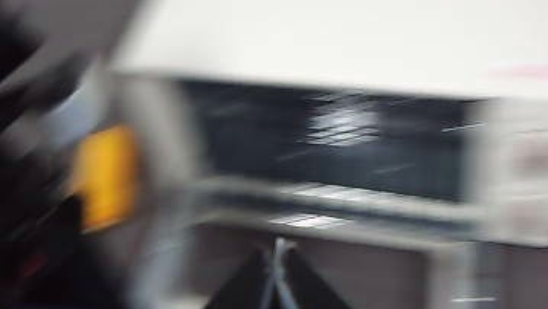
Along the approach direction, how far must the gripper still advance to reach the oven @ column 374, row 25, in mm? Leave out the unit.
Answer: 422
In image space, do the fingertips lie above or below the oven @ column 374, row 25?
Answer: below
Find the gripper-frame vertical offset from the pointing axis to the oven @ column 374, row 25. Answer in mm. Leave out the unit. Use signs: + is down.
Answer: 48
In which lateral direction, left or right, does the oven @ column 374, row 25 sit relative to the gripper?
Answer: right
